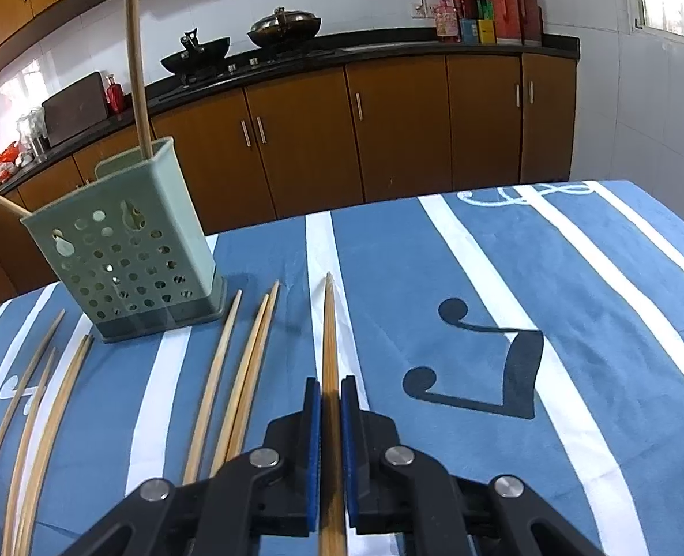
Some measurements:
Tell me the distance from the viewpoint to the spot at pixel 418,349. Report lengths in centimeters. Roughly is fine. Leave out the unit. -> 23
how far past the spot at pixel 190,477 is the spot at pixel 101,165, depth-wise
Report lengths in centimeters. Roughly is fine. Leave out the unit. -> 7
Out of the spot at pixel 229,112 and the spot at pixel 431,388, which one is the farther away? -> spot at pixel 229,112
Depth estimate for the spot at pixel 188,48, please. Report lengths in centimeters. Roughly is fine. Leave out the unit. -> 106
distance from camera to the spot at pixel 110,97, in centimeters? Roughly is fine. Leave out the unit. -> 134
